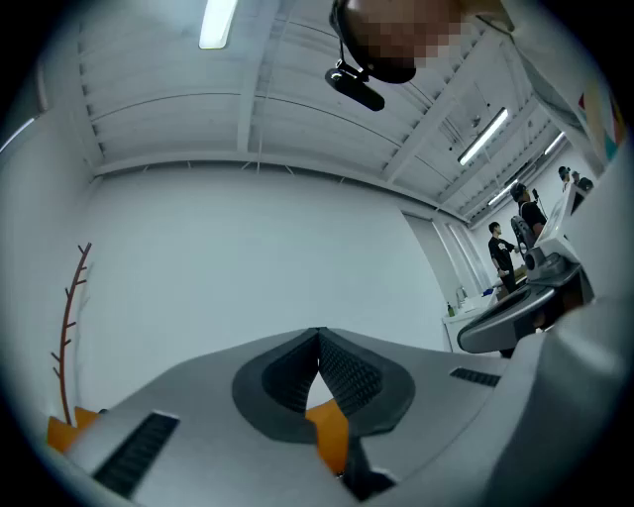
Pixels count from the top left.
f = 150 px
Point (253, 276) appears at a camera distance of 888mm.
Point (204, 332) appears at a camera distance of 628mm.
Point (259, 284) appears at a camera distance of 877mm.
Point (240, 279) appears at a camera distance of 848mm.
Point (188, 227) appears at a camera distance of 866mm.
